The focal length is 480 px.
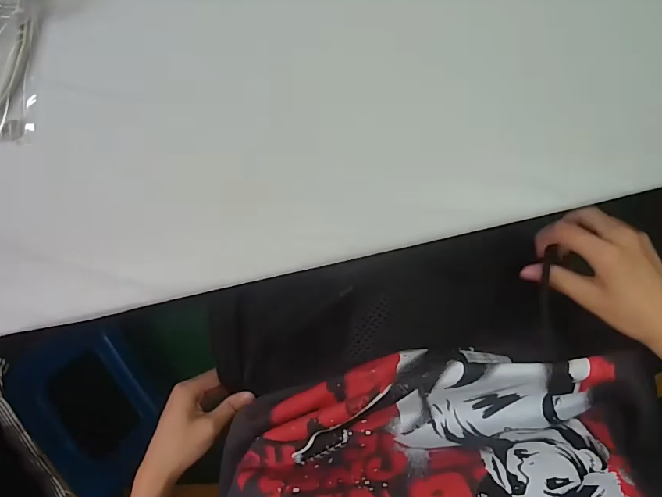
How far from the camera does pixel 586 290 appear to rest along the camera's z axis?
289 millimetres

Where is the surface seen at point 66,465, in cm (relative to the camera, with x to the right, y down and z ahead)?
(-45.9, 36.3, 66.0)

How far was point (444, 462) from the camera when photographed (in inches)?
9.91

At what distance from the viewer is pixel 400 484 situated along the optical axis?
24.3 centimetres

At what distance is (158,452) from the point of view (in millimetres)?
360

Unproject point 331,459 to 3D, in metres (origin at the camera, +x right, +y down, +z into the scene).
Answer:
(-0.003, 0.144, 0.306)

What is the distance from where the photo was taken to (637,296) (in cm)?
26.3

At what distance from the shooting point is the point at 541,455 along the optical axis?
237mm

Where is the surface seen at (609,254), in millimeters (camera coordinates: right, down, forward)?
(179, 5, 272)

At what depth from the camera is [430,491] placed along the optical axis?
23.2cm

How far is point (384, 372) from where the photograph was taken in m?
0.321

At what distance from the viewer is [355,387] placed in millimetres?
331
